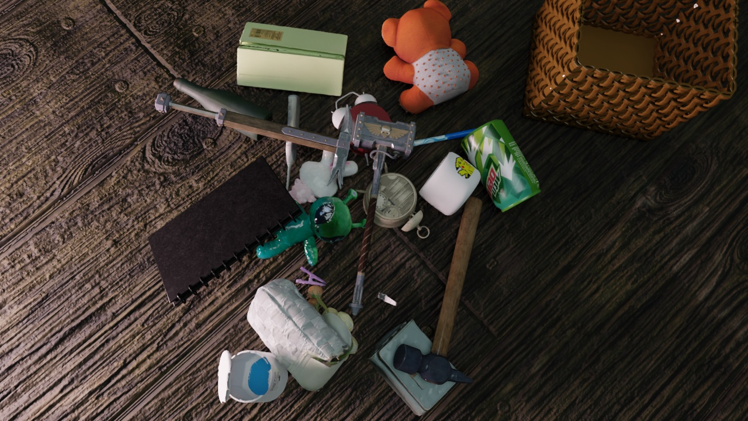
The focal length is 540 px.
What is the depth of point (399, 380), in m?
0.841
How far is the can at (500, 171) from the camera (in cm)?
92.4
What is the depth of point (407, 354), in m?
0.862
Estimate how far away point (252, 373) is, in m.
0.751
